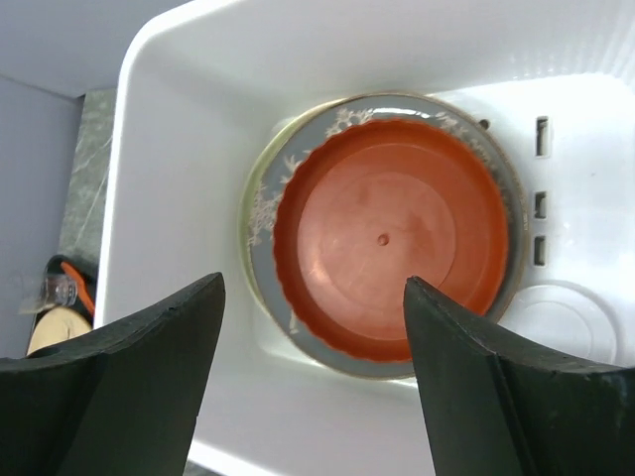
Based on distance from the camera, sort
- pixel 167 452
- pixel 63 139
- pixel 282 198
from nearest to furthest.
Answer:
pixel 167 452
pixel 282 198
pixel 63 139

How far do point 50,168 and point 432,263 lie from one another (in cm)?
66.2

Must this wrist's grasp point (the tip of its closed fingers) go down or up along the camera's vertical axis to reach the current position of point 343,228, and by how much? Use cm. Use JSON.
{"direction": "up", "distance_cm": 2.4}

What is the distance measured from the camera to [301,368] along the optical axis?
0.344 metres

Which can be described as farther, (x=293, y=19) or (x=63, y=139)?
(x=63, y=139)

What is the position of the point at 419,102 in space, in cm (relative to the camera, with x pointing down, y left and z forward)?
(-9.8, -6.9, 28.4)

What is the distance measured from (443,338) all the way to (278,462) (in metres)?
0.148

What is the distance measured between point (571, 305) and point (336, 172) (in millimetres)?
191

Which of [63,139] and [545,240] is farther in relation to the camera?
[63,139]

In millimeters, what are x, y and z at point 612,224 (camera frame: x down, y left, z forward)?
(-7, -185, 248)

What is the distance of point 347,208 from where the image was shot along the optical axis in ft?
1.024

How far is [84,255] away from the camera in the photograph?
1.932 ft

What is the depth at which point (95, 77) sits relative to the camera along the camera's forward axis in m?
0.561

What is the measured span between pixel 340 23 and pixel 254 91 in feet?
0.388

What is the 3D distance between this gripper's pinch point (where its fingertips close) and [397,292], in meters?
0.152

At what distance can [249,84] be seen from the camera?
32.8 centimetres

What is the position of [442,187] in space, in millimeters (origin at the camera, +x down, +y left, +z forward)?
(-34, -83, 277)

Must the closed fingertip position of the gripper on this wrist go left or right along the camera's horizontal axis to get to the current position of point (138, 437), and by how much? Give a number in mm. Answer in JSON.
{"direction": "left", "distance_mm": 35}

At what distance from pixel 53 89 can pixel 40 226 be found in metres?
0.224

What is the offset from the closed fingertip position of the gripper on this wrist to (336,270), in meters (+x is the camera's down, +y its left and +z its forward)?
(0.009, -0.015, 0.162)

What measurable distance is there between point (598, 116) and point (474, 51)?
3.66 inches

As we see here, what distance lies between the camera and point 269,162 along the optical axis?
337mm

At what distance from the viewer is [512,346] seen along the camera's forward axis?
81 millimetres

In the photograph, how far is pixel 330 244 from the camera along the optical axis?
31.6cm

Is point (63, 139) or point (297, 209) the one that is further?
point (63, 139)

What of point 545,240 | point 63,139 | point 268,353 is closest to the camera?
point 545,240

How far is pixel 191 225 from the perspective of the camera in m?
0.327
